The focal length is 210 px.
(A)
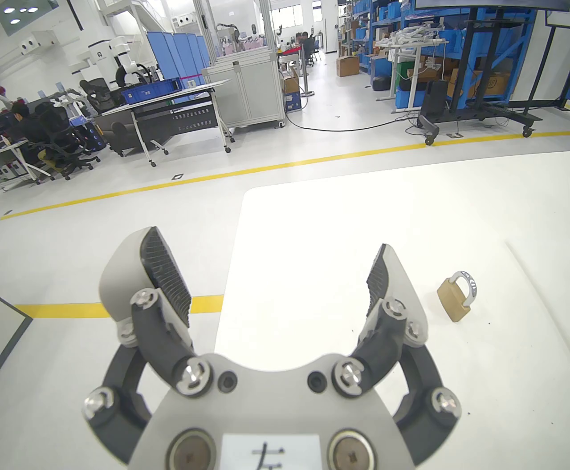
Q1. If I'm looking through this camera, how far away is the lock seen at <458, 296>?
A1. 24 cm

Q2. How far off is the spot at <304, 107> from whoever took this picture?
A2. 372 cm

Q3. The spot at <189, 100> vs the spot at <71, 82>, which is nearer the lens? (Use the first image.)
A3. the spot at <189, 100>

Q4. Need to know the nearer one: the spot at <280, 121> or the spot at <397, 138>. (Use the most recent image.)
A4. the spot at <397, 138>

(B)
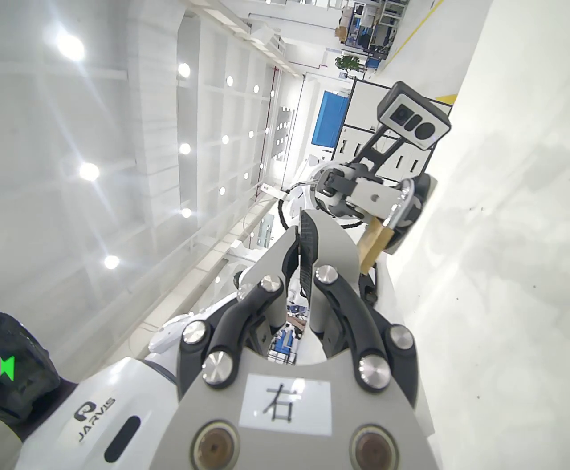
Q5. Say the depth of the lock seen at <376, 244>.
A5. 20 cm

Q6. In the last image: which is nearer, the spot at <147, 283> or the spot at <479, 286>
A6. the spot at <479, 286>

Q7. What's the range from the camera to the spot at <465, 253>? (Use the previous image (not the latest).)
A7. 32 cm

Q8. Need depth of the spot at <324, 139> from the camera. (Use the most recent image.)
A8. 205 cm

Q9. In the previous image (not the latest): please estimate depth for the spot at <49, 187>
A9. 308 cm

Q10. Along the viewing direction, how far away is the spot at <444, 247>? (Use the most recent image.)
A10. 35 cm

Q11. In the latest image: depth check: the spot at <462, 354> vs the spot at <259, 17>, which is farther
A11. the spot at <259, 17>

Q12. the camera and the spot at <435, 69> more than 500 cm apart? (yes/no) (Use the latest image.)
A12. no

